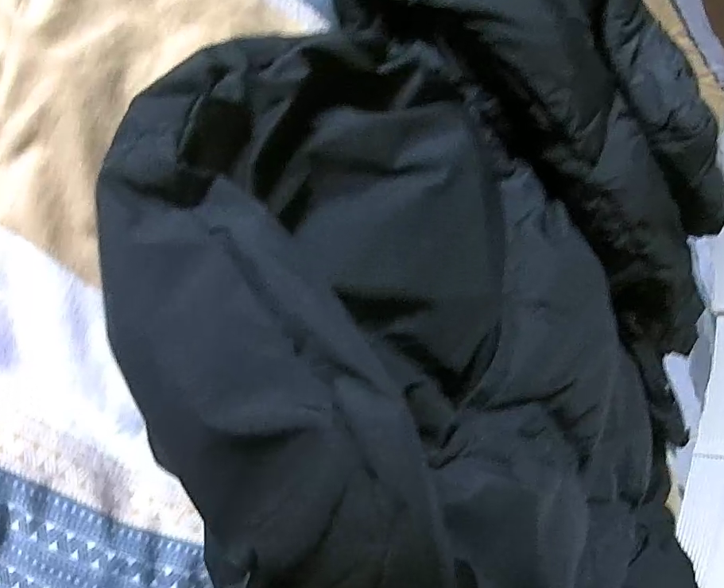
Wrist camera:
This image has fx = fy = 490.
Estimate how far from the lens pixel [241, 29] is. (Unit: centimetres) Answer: 20.7
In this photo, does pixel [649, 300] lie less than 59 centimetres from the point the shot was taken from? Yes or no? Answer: Yes.
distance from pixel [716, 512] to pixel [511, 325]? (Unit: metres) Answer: 1.485
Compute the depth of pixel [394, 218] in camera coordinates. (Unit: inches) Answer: 7.1
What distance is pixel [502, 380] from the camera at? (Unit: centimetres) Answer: 19.6
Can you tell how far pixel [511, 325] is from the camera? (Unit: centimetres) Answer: 20.3
